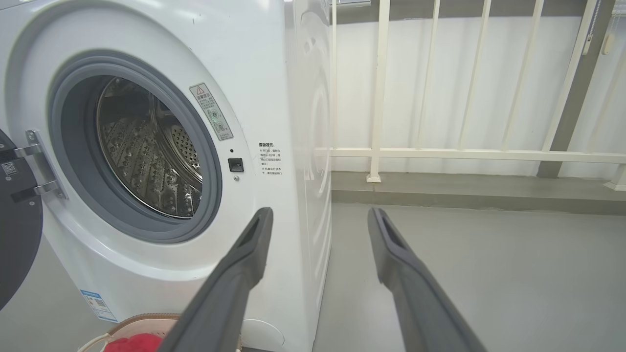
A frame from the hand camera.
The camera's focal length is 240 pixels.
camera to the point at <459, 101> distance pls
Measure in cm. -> 114.6 centimetres from the camera.
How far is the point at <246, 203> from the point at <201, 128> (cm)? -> Somewhere around 13.2 centimetres.
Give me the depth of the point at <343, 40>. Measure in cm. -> About 110.6 centimetres from the camera.
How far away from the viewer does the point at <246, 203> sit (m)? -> 0.398 metres from the camera.
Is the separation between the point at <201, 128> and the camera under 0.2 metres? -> No.
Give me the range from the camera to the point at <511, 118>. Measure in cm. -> It's roughly 105.7 centimetres from the lens.
